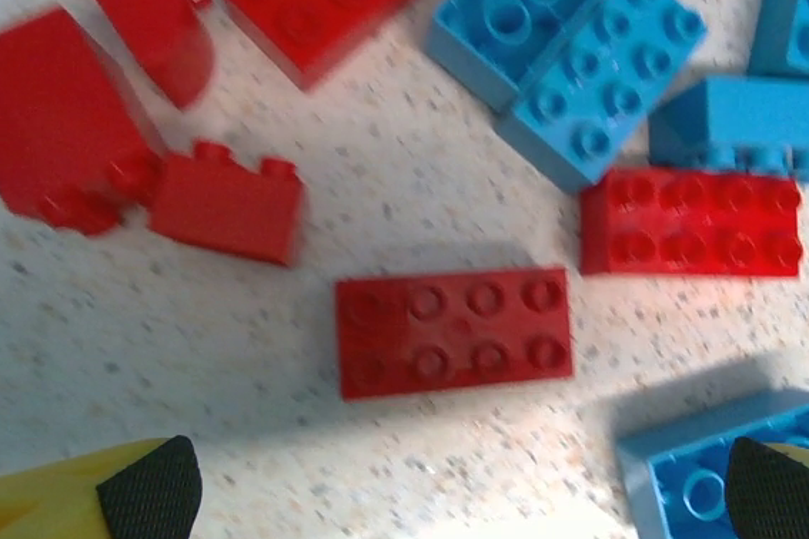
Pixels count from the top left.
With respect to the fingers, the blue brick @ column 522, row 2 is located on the right.
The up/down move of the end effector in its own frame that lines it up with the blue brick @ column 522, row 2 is 6.8 cm up.
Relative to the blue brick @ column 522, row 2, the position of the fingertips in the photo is lower.
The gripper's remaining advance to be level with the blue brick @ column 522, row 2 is 10.6 cm.
